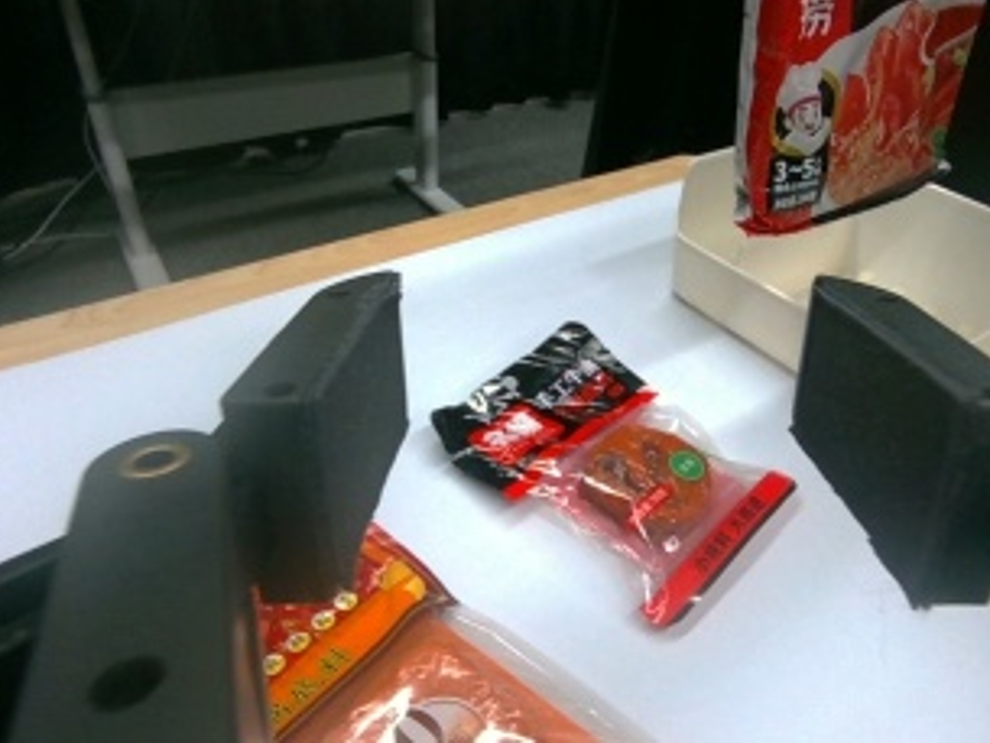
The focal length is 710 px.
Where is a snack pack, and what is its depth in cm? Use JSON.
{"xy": [563, 433], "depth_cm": 35.7}
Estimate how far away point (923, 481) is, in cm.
8.0
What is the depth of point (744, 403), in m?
0.41
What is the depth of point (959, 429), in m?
0.07
